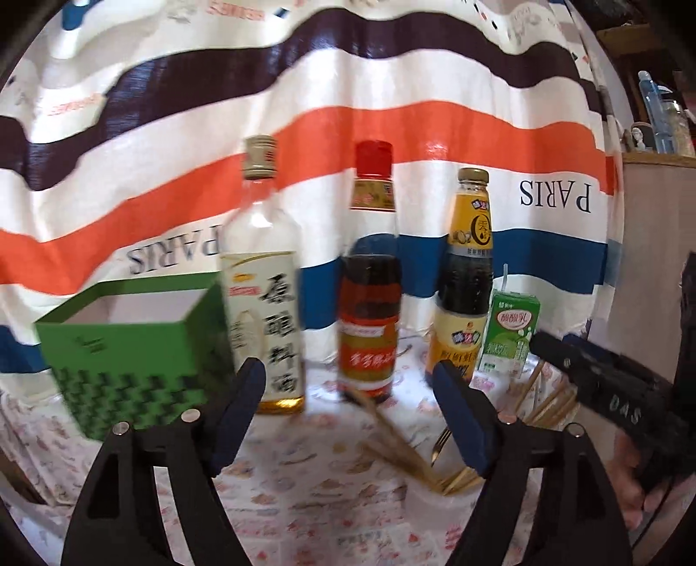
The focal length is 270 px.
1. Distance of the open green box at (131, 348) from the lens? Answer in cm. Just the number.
13.4
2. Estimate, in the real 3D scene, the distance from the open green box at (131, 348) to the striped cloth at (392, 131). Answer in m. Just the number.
0.300
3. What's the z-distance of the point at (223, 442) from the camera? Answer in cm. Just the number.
6.8
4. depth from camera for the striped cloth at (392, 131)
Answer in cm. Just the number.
23.9
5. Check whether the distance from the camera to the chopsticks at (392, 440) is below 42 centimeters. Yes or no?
Yes.
